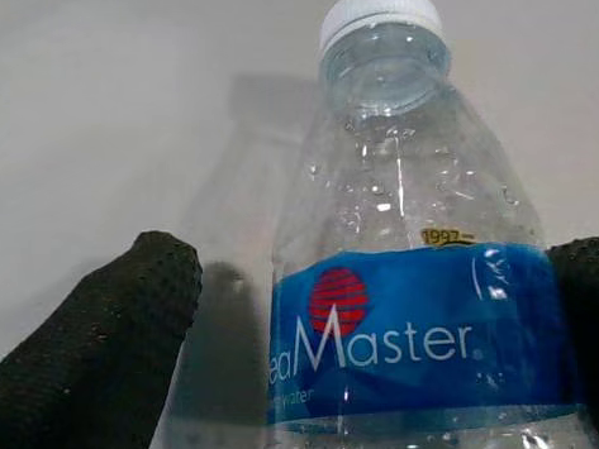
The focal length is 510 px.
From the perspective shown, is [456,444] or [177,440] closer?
[456,444]

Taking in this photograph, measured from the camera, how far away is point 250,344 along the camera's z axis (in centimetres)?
9.9

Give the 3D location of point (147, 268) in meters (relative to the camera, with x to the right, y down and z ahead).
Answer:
(-0.022, 0.006, 0.077)

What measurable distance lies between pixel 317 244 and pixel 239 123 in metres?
0.05

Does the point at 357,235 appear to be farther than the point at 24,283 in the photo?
No

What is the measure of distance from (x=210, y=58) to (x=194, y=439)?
0.09 meters

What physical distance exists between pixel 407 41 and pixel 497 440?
7.8 cm

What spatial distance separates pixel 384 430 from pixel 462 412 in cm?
1.2

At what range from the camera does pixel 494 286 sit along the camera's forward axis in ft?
0.26

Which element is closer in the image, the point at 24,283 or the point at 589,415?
the point at 589,415

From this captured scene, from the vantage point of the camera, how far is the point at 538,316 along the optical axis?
7.8cm

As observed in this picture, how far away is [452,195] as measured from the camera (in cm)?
9.4

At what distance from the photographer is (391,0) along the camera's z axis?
107mm

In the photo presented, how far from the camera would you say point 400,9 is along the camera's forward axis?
0.11 meters

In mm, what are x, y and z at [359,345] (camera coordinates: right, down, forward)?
(10, 20, 83)

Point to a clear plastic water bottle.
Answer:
(417, 334)

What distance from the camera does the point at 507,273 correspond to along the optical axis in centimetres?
8.1

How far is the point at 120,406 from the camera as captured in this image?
0.218 ft
